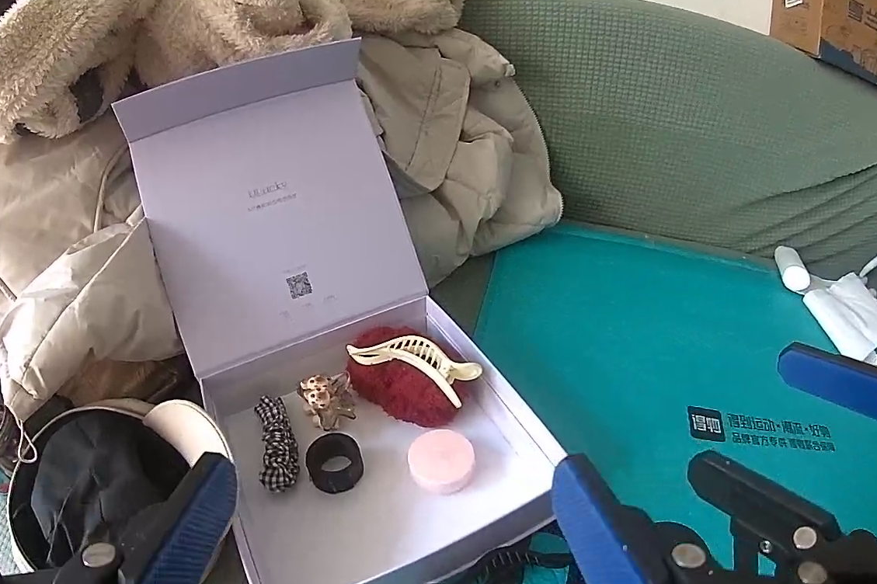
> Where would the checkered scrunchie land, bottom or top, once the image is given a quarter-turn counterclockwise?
Bottom
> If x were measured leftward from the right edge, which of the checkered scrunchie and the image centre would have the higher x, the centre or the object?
The object
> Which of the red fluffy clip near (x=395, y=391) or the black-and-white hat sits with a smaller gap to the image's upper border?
The red fluffy clip
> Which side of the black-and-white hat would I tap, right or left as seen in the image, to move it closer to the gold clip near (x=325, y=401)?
Left
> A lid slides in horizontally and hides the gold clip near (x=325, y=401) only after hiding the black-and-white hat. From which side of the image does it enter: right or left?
Left
